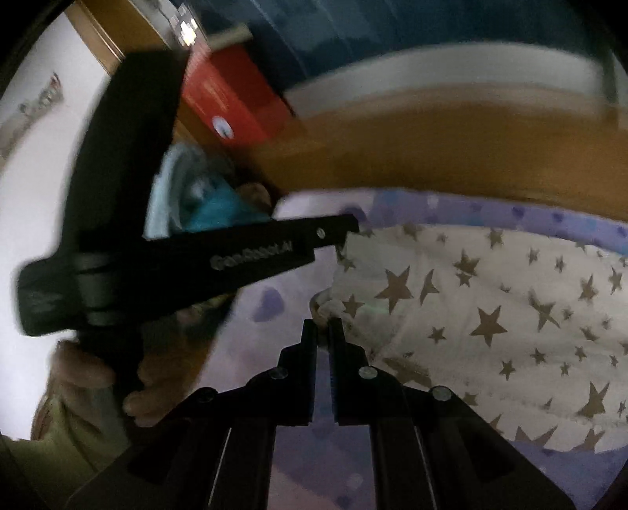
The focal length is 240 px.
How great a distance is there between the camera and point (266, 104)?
35.8 cm

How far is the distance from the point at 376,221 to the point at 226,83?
343 millimetres

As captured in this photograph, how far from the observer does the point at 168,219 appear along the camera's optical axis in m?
0.280

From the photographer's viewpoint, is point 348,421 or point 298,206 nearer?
point 348,421

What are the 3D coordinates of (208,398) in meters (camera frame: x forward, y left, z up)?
(0.066, 0.036, -0.045)

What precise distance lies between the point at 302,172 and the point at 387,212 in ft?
0.598

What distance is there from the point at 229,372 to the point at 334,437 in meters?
0.128

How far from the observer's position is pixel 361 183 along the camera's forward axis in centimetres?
31.1

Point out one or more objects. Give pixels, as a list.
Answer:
- star garment (491,306)

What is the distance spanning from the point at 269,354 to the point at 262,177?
1.020 ft

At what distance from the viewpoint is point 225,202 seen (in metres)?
0.315

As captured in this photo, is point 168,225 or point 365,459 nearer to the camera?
point 365,459

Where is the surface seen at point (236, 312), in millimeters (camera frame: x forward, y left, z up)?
(262, 91, -55)

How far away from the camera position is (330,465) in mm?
123

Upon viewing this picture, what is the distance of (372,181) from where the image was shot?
0.980 feet

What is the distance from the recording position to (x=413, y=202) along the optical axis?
214mm

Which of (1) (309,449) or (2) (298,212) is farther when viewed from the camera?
(2) (298,212)

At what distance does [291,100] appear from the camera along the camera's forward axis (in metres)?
0.371
